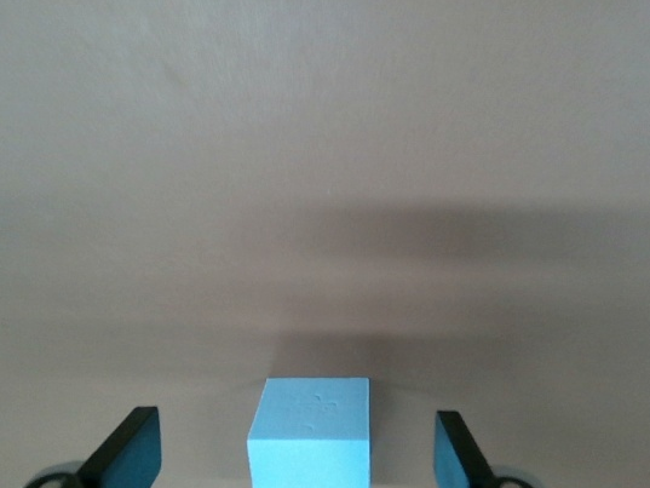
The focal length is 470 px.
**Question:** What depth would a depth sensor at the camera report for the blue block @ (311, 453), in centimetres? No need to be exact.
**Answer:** 22 cm

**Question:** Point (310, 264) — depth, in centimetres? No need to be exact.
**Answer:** 26 cm

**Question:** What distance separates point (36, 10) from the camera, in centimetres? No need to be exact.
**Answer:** 24 cm

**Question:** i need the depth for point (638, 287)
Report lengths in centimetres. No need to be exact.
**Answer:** 25 cm

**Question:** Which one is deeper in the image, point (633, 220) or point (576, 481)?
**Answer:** Point (576, 481)

